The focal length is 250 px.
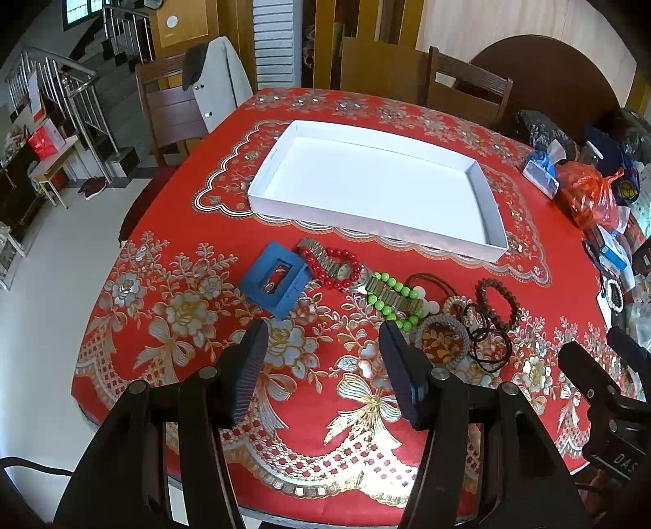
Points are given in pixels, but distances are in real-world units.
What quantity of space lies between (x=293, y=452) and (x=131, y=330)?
0.214 m

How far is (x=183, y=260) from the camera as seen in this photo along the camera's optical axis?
10.49 inches

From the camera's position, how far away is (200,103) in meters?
0.714

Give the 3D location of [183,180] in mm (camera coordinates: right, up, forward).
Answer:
(-225, 140, 345)

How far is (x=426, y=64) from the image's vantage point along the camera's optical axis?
27.28 inches

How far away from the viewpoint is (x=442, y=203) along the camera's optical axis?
33.4 cm

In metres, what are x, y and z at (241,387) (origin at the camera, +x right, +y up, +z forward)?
(-0.028, -0.042, 0.076)

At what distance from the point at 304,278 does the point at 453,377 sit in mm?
193

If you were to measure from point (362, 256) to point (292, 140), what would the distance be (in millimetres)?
253

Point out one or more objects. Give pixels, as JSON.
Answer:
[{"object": "red bead bracelet", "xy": [334, 268]}, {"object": "green bead bracelet", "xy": [391, 301]}]

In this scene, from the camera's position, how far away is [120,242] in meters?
0.675

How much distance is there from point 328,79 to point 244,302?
1.106 m

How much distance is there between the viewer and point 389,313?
23.8cm

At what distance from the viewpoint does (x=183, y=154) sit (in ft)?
4.096

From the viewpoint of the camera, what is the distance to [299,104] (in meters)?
0.502

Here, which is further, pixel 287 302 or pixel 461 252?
pixel 461 252

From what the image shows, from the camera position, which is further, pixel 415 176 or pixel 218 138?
pixel 218 138

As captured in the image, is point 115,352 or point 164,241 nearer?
point 115,352
